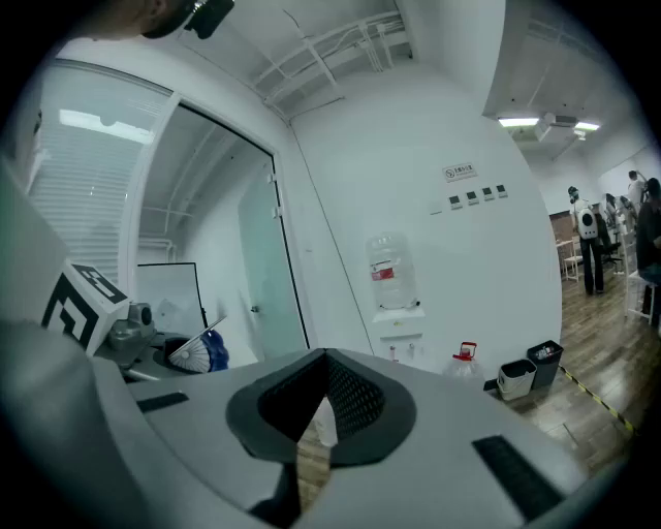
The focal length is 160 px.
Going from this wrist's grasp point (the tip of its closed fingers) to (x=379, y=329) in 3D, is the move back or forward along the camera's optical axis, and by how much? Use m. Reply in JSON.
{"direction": "forward", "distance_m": 0.731}

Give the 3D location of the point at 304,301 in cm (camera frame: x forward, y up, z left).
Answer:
(108.3, -24.3, 18.8)

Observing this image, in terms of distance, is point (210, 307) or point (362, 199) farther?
point (210, 307)

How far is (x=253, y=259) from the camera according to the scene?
1474 mm

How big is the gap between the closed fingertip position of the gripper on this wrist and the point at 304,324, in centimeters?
101.5

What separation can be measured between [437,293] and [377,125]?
143.0 cm

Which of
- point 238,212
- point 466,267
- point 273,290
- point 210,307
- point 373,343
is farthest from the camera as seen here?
point 210,307

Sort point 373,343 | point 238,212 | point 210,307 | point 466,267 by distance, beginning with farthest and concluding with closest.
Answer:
point 210,307 > point 238,212 > point 373,343 > point 466,267

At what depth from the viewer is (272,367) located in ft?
0.265

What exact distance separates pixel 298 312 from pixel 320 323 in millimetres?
218

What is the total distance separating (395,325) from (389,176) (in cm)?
103.4

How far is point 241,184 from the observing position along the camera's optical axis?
1.696m

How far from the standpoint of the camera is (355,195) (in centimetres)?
113.5

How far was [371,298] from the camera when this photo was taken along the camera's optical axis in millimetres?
1111

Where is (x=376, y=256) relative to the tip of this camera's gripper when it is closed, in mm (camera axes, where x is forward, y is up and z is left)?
(787, 112, -275)

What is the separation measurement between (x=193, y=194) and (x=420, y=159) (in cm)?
361.5

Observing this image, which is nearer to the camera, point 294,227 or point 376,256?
point 376,256

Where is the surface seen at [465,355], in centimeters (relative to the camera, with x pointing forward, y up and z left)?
(72.3, -56.3, -85.0)

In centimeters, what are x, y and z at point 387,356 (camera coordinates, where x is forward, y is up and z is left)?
(84.5, -55.0, -34.8)

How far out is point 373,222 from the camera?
1094 millimetres

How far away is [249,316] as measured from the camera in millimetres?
1667

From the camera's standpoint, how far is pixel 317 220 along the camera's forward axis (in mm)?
1268

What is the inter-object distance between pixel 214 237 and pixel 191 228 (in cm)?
119.4

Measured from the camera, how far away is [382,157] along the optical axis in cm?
103.8

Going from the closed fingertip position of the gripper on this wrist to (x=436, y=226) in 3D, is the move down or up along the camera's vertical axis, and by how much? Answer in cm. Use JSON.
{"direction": "up", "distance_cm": 32.6}

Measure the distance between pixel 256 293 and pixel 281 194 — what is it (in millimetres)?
984

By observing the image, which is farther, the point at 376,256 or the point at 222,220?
the point at 222,220
